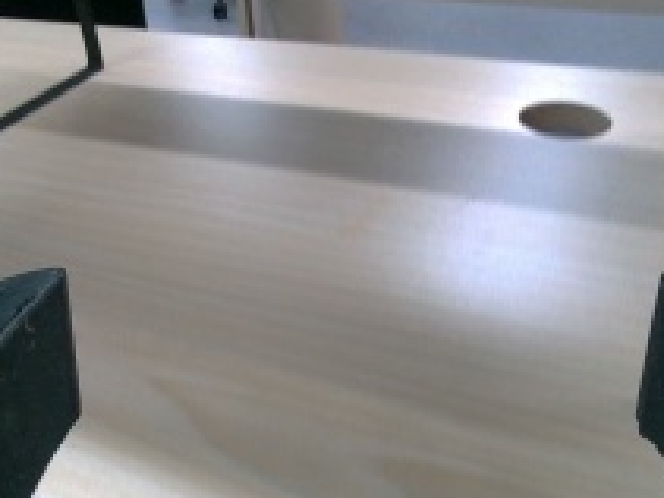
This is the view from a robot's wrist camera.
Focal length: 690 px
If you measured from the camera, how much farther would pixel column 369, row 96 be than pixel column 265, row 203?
9.3 cm.
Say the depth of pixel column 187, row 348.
23.7 cm.
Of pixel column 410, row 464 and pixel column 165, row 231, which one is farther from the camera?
Pixel column 165, row 231.
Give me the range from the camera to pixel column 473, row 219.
29.8 cm.
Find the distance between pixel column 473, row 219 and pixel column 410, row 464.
13.1 cm.
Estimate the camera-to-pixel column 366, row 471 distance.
19.7 cm.
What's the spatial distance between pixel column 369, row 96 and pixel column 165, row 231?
16.5 cm.
